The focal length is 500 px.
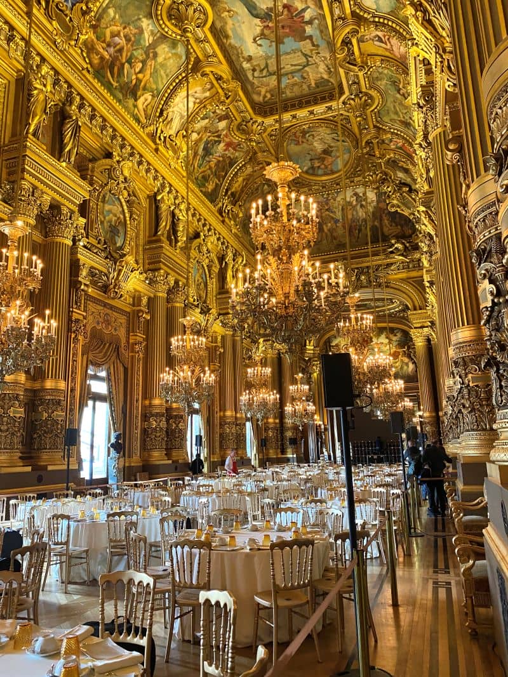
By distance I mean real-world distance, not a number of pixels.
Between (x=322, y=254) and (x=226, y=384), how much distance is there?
9024 millimetres

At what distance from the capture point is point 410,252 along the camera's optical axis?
916 inches

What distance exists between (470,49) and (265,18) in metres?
11.5

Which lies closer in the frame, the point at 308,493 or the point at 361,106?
the point at 308,493

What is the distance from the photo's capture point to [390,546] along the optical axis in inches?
204

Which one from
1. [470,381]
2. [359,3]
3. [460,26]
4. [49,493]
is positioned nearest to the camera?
[460,26]

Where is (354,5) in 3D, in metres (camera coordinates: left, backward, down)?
(-2.42, -11.98, -8.06)

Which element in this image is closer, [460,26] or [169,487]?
[460,26]

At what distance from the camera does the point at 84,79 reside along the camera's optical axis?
12383 mm

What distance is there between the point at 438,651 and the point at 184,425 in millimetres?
12255

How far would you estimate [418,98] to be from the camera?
28.7 ft

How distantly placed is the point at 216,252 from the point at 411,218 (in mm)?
8444

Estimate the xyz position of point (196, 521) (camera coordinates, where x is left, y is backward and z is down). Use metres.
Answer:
(1.02, -8.80, 3.25)

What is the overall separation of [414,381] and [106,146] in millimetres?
25529

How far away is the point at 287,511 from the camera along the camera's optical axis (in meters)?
7.32

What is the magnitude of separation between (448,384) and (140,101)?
1186cm

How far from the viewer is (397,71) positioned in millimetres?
13523

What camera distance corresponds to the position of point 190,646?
4.35 meters

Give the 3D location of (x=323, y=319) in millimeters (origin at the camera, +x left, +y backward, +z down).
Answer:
(-931, -6633, -255)

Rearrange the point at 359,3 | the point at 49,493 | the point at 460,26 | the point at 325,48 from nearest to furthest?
1. the point at 460,26
2. the point at 49,493
3. the point at 359,3
4. the point at 325,48

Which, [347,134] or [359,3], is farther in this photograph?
[347,134]

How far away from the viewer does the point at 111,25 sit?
41.1 feet

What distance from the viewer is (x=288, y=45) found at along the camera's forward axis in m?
14.5
